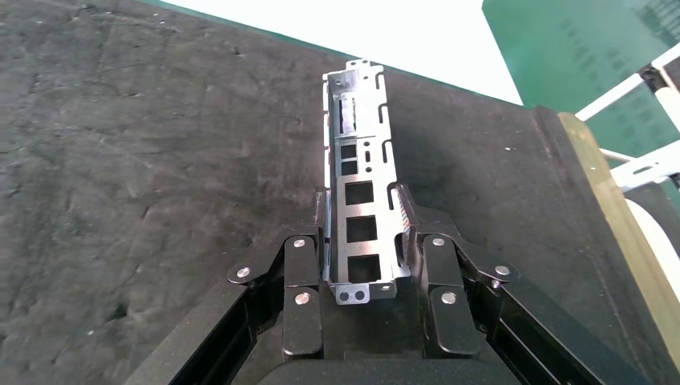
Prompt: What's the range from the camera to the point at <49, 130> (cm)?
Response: About 14.3 centimeters from the camera.

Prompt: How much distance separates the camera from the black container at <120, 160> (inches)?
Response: 5.9 inches.

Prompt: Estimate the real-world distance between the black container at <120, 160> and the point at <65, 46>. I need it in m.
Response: Roughly 0.065 meters.

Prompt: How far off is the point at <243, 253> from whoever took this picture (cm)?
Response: Looks like 15.4 centimeters.

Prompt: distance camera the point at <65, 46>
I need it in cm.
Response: It's about 16.2 centimeters away.

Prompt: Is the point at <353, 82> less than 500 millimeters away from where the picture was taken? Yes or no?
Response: yes

